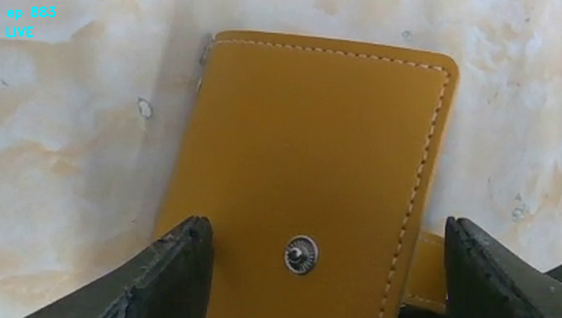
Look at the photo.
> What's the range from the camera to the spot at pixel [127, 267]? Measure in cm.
Approximately 11.3 centimetres.
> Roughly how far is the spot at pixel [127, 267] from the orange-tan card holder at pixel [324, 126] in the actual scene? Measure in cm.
Approximately 6.1 centimetres.
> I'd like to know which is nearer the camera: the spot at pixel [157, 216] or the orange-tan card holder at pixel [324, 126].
The orange-tan card holder at pixel [324, 126].
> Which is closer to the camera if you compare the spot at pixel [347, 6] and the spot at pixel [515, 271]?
The spot at pixel [515, 271].
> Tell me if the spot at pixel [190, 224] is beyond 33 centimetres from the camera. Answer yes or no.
No.
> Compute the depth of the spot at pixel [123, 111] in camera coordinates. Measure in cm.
Approximately 17.6 centimetres.
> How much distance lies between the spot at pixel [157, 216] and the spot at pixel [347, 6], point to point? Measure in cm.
Approximately 9.5 centimetres.
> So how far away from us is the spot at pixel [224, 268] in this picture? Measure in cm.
Approximately 15.8 centimetres.
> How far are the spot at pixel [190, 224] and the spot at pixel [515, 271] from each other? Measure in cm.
Approximately 7.2 centimetres.
